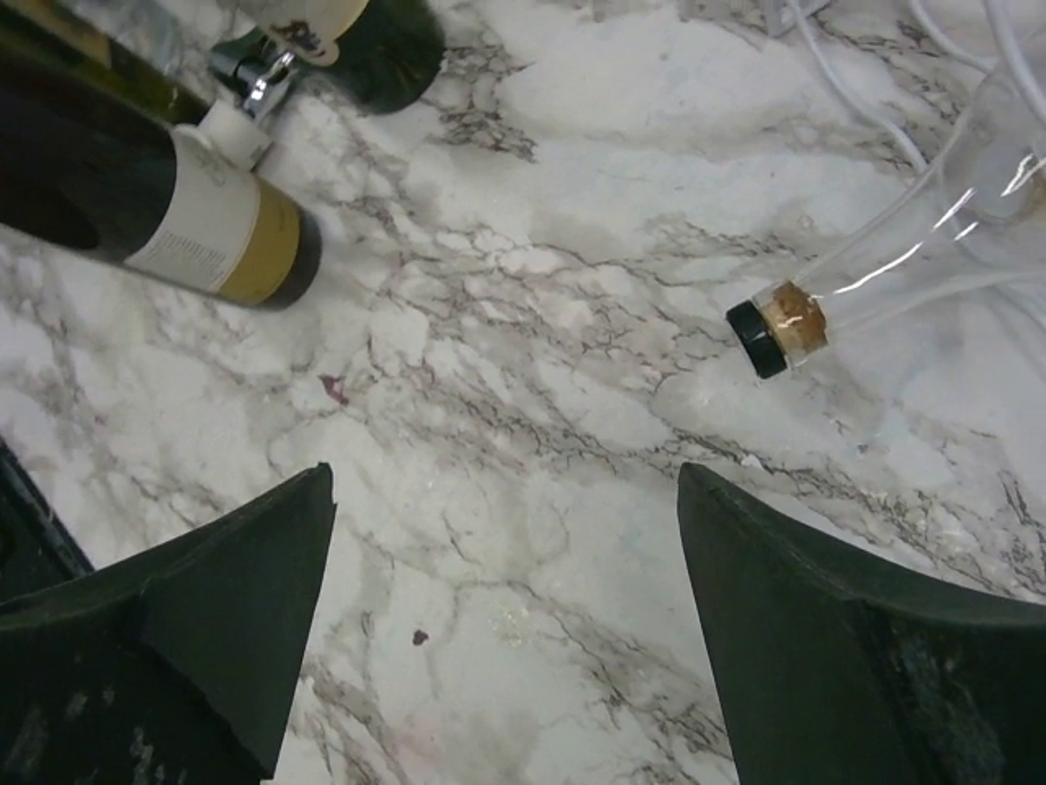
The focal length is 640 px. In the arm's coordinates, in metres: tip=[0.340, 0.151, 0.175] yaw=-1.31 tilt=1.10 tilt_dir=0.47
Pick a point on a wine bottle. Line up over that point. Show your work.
Wine bottle: pixel (107, 183)
Spot straight below the gripper: (646, 499)
Offset right in the image ≈ -0.195 m
Offset up in the image ≈ 0.133 m
Image right, in the arm's axes = (cos(yaw), sin(yaw)) = (cos(-1.31), sin(-1.31)) = (0.258, -0.966)
Image up, in the arm's axes = (-sin(yaw), cos(yaw)) = (0.966, 0.258)
Move = offset right · image right + offset up · image up = -0.195 · (0.258, -0.966) + 0.133 · (0.966, 0.258) = (0.078, 0.223) m
Goal = tip + move = (0.340, 0.151) + (0.078, 0.223) = (0.418, 0.374) m
Distance to move = √(0.078² + 0.223²) = 0.236 m
Lined up before the move (within 0.02 m)? 0.236 ≥ 0.02, so no
